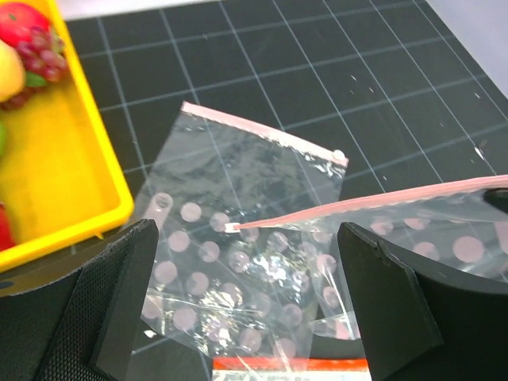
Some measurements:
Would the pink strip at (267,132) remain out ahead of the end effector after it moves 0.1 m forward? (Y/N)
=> Y
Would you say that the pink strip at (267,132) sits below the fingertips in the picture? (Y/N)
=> N.
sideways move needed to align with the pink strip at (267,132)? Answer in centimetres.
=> 2.4 cm to the right to line up with the pink strip at (267,132).
